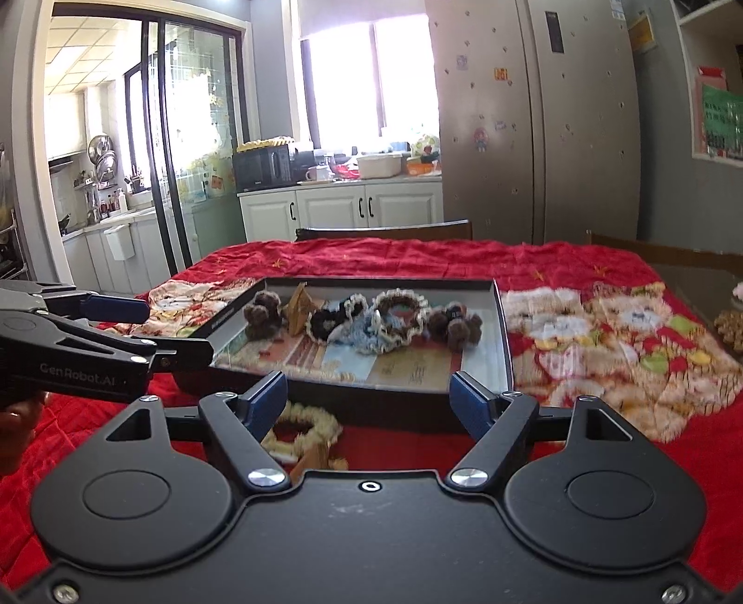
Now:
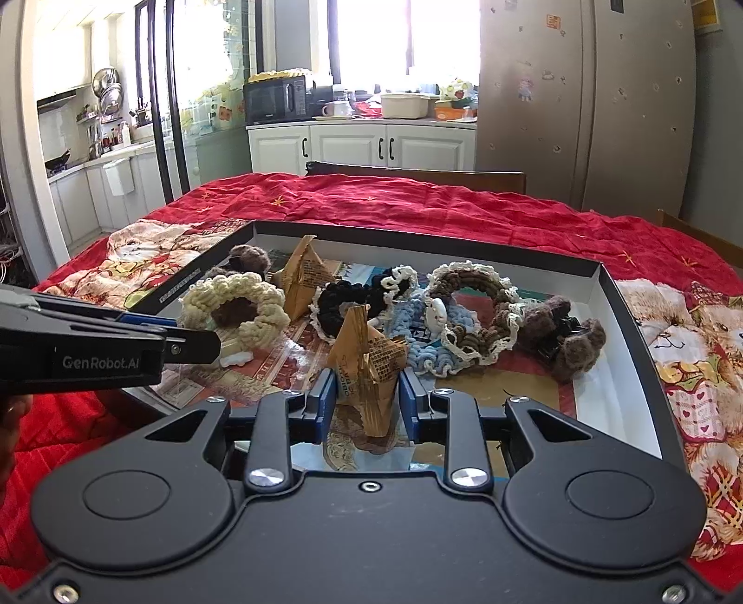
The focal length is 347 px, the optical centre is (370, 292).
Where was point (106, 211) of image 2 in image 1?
[107, 275]
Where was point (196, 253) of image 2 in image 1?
[223, 302]
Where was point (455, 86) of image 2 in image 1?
[423, 142]
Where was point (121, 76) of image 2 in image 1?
[115, 143]
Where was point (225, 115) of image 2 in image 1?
[217, 184]
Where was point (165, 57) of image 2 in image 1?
[160, 127]
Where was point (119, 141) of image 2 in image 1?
[116, 207]
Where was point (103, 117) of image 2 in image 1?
[99, 183]
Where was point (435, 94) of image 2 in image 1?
[407, 151]
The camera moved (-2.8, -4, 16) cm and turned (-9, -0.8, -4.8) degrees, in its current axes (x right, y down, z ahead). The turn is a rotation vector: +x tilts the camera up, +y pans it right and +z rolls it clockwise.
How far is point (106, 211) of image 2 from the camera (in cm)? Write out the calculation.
Same point in image 1: (107, 275)
Lens distortion: too large to triangulate
Estimated depth ~ 258.1 cm
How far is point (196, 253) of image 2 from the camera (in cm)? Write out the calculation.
Same point in image 1: (223, 302)
Lens distortion: too large to triangulate
Estimated depth ~ 35.8 cm
